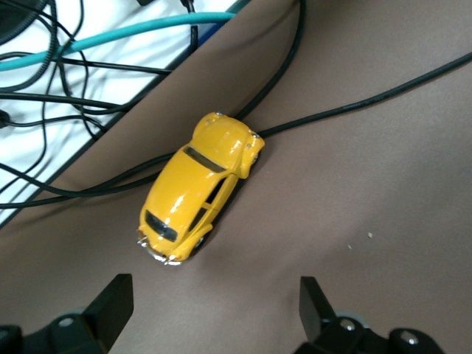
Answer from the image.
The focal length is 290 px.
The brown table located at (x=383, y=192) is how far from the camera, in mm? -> Looks like 189 millimetres.
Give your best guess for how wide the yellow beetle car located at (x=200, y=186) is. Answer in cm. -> Around 4.7 centimetres across.
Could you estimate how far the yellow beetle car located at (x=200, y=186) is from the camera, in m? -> Approximately 0.173 metres.
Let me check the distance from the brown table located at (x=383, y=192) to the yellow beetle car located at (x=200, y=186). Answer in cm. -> About 12.1 centimetres, straight-line.
